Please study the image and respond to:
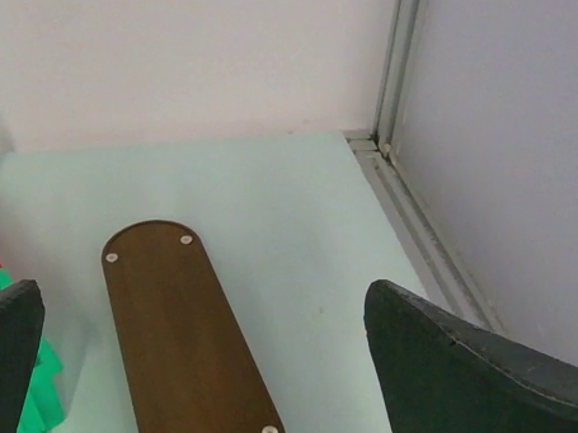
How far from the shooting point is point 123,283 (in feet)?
1.619

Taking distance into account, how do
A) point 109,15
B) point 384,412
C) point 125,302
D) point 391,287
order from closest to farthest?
point 391,287 → point 384,412 → point 125,302 → point 109,15

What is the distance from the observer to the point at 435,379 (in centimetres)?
10.9

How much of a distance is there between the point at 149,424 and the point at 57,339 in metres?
0.137

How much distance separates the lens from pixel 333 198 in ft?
2.154

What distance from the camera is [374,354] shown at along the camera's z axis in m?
0.146

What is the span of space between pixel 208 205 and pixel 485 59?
0.321 m

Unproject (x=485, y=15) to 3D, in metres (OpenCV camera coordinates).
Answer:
(0.185, -0.192, 0.561)

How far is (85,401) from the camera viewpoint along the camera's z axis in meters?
0.420

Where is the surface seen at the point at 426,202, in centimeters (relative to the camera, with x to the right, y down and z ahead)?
(16.5, -1.7, 70.8)

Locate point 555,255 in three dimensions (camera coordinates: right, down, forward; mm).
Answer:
(216, 33, 487)

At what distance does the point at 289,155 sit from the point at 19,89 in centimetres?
36.3

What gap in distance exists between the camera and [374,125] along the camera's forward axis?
32.26 inches

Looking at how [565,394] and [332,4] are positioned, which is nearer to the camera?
[565,394]

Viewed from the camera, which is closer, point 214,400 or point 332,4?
point 214,400

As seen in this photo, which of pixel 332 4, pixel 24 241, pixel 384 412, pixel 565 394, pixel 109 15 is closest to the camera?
pixel 565 394

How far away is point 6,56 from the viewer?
640 mm

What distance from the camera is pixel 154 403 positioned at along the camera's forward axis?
0.403 metres

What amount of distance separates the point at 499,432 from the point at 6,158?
0.736 metres

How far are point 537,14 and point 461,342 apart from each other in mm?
462

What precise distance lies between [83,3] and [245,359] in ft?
1.518

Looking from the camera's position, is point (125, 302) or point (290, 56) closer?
point (125, 302)

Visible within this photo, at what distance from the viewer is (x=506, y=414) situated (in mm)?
85
